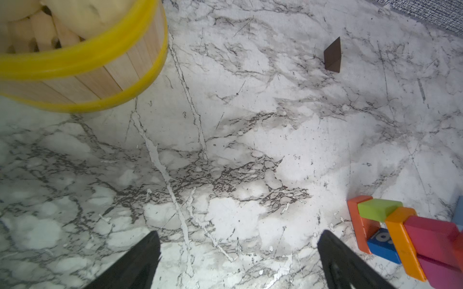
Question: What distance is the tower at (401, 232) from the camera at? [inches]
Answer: 6.2

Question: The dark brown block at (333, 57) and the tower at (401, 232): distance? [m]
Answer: 0.211

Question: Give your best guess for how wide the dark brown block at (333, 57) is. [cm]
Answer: 2.6

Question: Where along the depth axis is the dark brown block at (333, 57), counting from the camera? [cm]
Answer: 22.8

